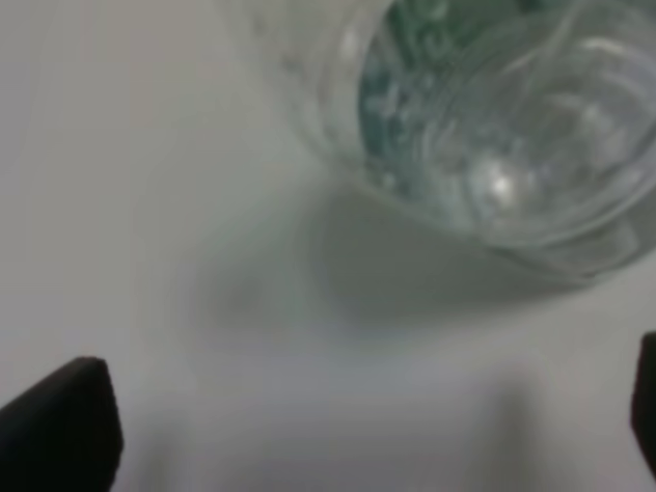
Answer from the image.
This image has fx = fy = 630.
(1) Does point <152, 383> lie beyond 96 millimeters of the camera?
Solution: Yes
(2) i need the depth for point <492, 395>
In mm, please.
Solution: 137 millimeters, roughly.
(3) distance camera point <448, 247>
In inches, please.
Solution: Its depth is about 5.9 inches.
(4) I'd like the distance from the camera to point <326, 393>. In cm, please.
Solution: The depth is 15.6 centimeters.
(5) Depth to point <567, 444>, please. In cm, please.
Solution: About 12.9 centimeters.
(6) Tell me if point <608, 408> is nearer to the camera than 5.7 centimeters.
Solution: No
